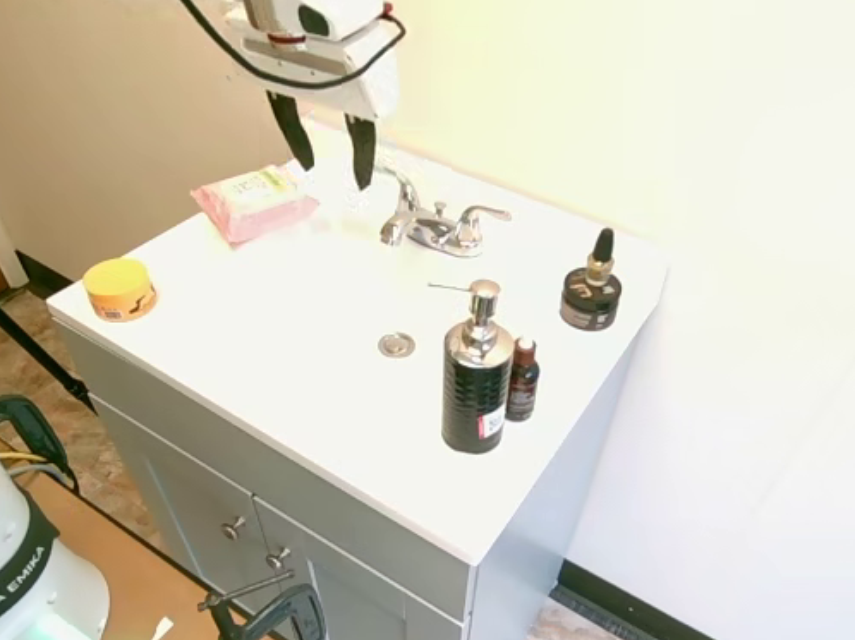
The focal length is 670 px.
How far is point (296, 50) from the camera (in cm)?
64.1
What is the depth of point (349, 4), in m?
0.575
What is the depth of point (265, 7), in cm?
58.9
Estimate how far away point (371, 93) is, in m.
0.615
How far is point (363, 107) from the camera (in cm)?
63.5
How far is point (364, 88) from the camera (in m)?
0.613
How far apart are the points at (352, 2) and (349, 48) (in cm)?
3.6
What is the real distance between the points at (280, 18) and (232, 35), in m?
0.115
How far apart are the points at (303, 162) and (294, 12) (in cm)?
19.9
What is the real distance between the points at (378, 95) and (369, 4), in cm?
7.3
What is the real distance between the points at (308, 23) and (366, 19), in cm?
5.0
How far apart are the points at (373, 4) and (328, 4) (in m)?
0.042
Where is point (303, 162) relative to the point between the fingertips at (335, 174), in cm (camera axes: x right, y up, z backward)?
-3.8, 1.5, -0.6
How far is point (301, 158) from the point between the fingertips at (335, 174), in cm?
4.3
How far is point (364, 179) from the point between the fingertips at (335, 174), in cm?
5.1
